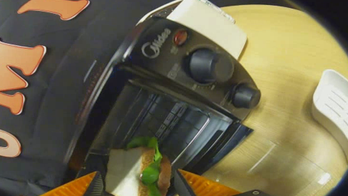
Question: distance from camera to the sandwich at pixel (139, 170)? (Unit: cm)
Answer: About 18.5 cm.

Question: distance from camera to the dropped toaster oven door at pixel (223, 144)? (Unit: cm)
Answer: About 20.2 cm.

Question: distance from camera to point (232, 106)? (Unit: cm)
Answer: About 17.7 cm.

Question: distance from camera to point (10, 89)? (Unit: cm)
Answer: About 30.8 cm.

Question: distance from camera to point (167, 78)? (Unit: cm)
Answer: About 12.7 cm.

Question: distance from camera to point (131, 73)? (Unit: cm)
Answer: About 11.7 cm.

